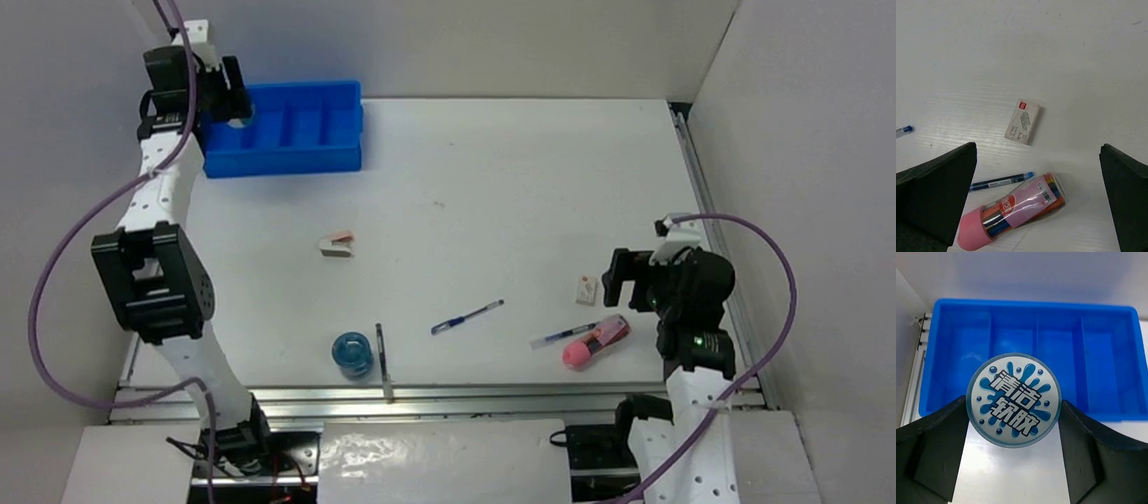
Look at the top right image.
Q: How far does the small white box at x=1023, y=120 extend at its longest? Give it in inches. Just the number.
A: 2
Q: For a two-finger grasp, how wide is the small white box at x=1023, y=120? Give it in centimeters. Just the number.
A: 3
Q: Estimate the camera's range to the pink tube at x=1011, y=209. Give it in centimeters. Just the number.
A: 23
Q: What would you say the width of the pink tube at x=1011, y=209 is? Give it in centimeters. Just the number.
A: 4
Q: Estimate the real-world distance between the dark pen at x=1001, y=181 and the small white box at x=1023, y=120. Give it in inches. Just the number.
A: 3
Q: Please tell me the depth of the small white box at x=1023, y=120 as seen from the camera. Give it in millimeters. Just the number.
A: 273
